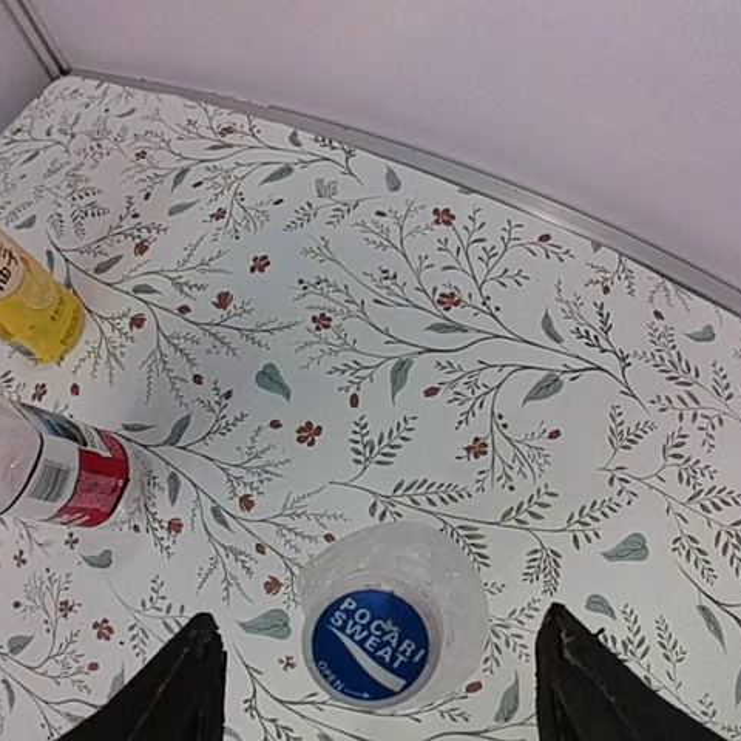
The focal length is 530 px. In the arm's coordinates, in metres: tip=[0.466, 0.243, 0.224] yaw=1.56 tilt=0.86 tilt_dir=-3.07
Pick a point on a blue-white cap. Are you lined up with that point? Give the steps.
Blue-white cap: pixel (377, 644)
Spot straight below the gripper: (380, 635)
Gap right in the picture ≈ -0.001 m
Gap up in the picture ≈ -0.002 m
Picture right, in the arm's axes = (cos(yaw), sin(yaw)) = (cos(1.56), sin(1.56)) = (0.011, 1.000)
Picture up, in the arm's axes = (-sin(yaw), cos(yaw)) = (-1.000, 0.011)
Move = gap right * picture right + gap up * picture up = -0.001 * (0.011, 1.000) + (-0.002) * (-1.000, 0.011) = (0.002, -0.001) m
Target = tip + move = (0.466, 0.243) + (0.002, -0.001) = (0.468, 0.242) m
Distance to move = sqrt(0.002^2 + (-0.001)^2) = 0.002 m
Lined up (within 0.02 m)? 0.002 < 0.02, so yes
